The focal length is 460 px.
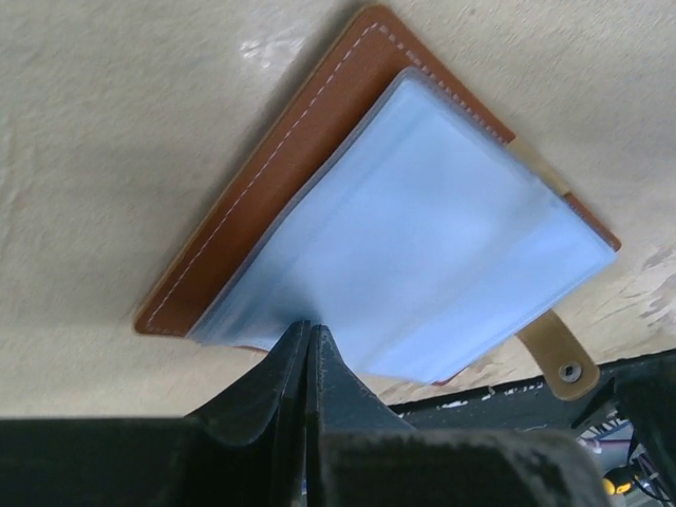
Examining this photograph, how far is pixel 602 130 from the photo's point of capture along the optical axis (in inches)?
5.60

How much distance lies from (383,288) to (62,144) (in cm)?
9.7

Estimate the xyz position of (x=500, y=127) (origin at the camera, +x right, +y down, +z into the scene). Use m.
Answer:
(0.044, -0.034, 0.122)

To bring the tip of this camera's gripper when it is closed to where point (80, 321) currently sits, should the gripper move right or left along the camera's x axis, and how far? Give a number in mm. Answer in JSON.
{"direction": "left", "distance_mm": 62}

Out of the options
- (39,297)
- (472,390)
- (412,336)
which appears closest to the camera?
(39,297)

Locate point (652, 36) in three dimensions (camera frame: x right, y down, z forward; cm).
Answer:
(8.5, -5.9, 12.2)

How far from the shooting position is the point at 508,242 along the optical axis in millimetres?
152

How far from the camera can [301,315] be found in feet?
0.479

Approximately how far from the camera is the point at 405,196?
12.3 cm

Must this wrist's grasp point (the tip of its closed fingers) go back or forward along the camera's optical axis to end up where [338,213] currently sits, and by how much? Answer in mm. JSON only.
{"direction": "back", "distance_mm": 29}

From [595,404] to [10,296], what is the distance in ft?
1.327

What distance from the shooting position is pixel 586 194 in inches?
6.47

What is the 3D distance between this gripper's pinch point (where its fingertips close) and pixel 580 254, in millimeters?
108

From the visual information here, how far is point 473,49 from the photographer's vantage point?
0.106 m

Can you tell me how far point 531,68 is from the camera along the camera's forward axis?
0.381 feet

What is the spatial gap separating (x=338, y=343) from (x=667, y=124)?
0.440 ft

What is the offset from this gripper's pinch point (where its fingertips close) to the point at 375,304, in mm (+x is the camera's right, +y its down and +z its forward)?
(22, -8, 5)

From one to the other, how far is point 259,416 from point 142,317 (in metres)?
0.066

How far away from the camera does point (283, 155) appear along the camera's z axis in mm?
103

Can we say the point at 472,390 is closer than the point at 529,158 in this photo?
No

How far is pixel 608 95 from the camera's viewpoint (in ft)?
0.435

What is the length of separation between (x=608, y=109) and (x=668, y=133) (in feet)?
0.122

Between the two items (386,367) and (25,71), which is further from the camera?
(386,367)

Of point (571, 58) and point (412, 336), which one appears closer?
point (571, 58)

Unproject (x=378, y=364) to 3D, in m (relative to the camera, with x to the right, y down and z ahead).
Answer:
(0.016, 0.045, 0.184)

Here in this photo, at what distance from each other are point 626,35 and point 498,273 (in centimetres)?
8.0

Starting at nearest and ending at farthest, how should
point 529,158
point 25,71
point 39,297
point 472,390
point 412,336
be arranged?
point 25,71
point 39,297
point 529,158
point 412,336
point 472,390
